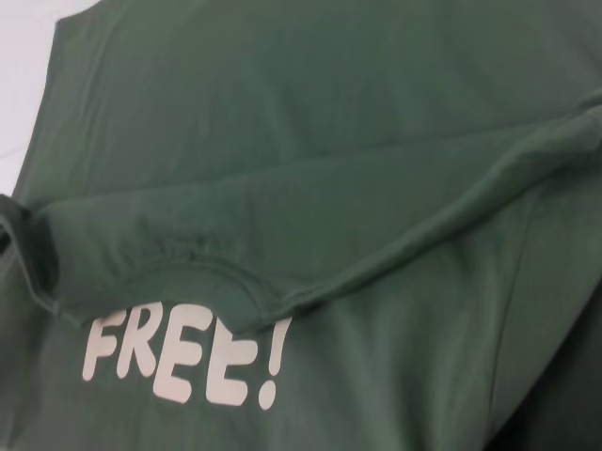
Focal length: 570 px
Checking: how far is point (434, 178) from my camera right now? Tell me briefly.
Point (434, 178) sits about 27 centimetres away.

Checking: how far is the white lettering at (183, 353) from my camera right now? Tell me briefly.
The white lettering at (183, 353) sits about 33 centimetres away.

Checking: how far is point (271, 277) from my camera right now? Tell me briefly.
Point (271, 277) sits about 31 centimetres away.

Checking: how far is point (206, 285) from my camera right now? Tell me briefly.
Point (206, 285) sits about 34 centimetres away.

Checking: how far is point (198, 316) from my camera right now? Tell me briefly.
Point (198, 316) sits about 33 centimetres away.

Checking: how far is point (273, 275) from my camera right now? Tell me briefly.
Point (273, 275) sits about 31 centimetres away.

Straight-line distance, the white lettering at (183, 353) to point (206, 285)? Tell me briefly.
That's roughly 4 centimetres.

Say the depth of point (175, 261). Tell me briefly.
That's 36 centimetres.

